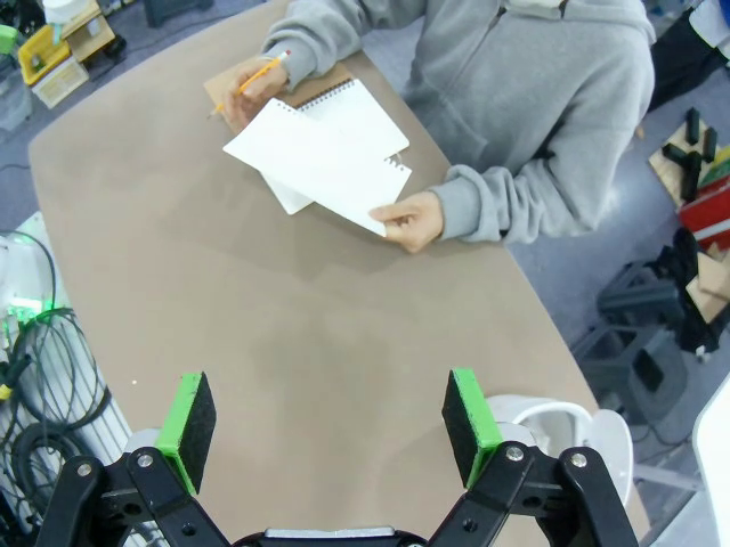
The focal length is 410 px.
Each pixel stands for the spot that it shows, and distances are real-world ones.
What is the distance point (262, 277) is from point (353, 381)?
0.181 meters

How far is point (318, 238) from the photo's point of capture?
55.7cm

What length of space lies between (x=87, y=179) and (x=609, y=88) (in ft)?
2.477

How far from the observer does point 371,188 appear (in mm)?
529

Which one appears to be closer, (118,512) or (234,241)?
(118,512)

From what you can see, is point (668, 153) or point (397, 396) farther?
point (668, 153)

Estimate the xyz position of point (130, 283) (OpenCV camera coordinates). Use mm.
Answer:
(-331, 0, 522)

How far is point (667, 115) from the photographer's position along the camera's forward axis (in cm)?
180.1

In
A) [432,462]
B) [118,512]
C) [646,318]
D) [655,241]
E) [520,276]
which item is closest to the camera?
[118,512]

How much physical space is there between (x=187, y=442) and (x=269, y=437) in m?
0.436

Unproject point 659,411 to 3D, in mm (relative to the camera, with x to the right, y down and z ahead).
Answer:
(970, 425, 1074)

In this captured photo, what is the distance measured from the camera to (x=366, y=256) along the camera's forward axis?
1.833ft

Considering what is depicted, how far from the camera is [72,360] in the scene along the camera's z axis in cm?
61.6

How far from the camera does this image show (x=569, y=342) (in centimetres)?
150.7

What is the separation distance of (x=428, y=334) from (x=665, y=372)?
3.581ft

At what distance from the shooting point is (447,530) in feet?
0.237

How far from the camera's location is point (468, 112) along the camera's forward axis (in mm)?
589

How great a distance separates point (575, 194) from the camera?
1.695 feet

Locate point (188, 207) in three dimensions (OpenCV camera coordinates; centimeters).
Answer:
(-25.1, -10.7, 54.8)

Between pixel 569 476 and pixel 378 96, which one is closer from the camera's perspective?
pixel 569 476

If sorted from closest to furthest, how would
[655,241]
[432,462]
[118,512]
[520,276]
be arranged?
[118,512]
[432,462]
[520,276]
[655,241]

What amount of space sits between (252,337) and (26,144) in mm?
1781

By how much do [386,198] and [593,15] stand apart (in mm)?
362
